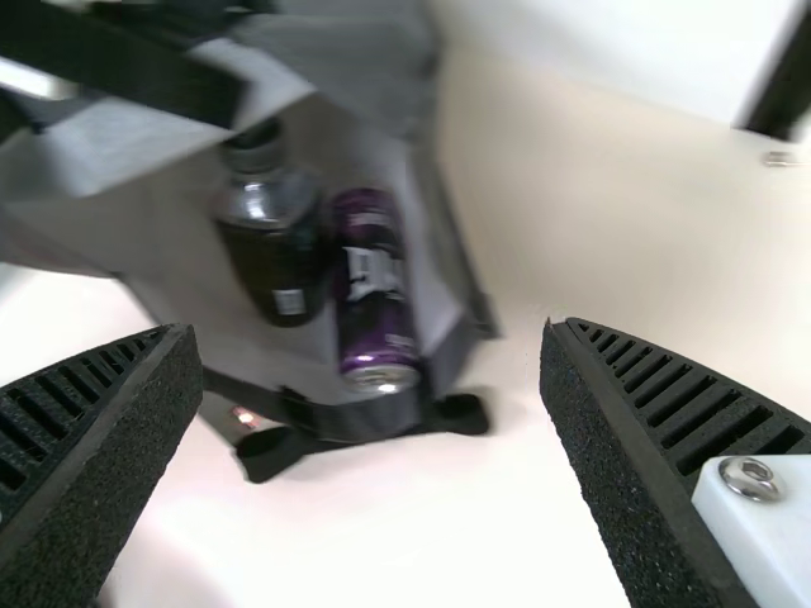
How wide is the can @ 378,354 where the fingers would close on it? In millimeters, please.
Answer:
52
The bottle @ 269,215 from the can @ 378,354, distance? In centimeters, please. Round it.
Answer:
11
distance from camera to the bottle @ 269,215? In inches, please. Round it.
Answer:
12
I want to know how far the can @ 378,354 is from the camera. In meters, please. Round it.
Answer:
0.32
